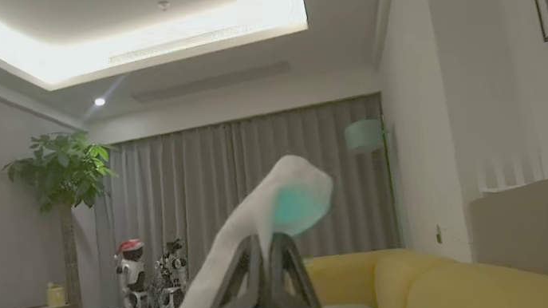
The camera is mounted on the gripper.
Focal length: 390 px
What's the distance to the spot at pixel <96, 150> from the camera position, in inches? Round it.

137 in

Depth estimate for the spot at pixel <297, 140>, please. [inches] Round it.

153 in

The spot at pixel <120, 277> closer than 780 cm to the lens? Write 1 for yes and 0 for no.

1

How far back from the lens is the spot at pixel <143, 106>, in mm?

4194 mm

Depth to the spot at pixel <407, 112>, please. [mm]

2589 mm

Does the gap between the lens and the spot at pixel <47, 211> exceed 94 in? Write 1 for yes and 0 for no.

1

